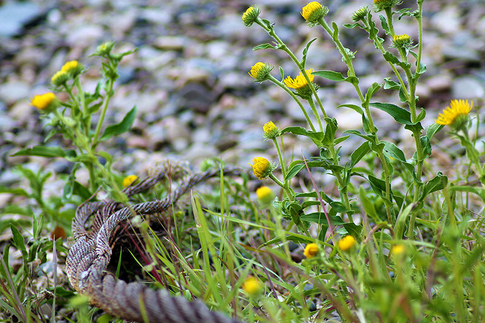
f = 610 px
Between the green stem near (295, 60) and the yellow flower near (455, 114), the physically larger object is the green stem.
